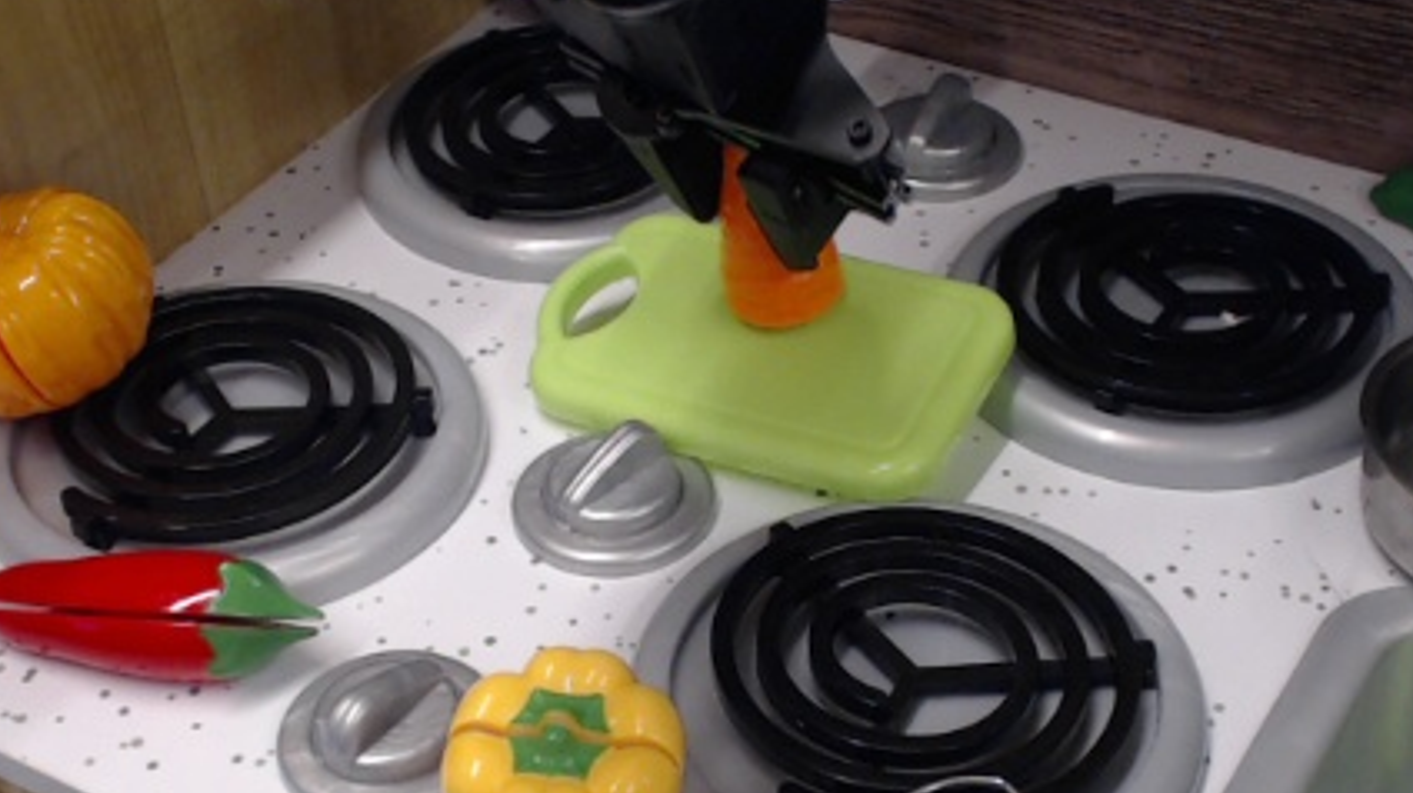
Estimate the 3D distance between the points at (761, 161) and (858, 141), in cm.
3.1
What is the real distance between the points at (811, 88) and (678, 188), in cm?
7.3
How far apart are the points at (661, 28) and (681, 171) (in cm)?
8.0
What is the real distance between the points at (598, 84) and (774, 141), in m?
0.051
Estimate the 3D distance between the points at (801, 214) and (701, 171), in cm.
5.8
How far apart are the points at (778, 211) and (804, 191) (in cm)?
1.0
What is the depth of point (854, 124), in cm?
45.1
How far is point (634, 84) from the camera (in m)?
0.492
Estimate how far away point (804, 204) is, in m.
0.478
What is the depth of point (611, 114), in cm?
49.9
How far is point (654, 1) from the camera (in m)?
0.422
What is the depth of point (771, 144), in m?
0.472
